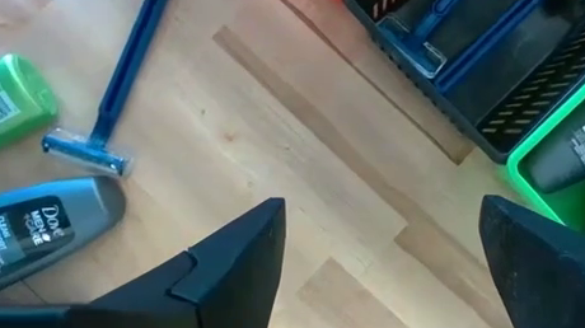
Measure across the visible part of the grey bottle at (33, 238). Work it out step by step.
Physical span ~ 4.0 cm
Endpoints: (18, 189), (42, 268)
Span in the image = sqrt((42 - 18)**2 + (268 - 189)**2) = 83 px
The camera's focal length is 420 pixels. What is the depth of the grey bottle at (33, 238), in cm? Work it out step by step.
Distance = focal length * physical span / span in the image = 420 * 4.0 / 83 = 20.2 cm
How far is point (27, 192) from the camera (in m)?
0.201
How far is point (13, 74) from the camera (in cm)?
20.6
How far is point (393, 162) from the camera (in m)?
0.241
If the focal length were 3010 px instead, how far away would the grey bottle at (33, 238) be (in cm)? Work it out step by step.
Distance = focal length * physical span / span in the image = 3010 * 4.0 / 83 = 145.1 cm
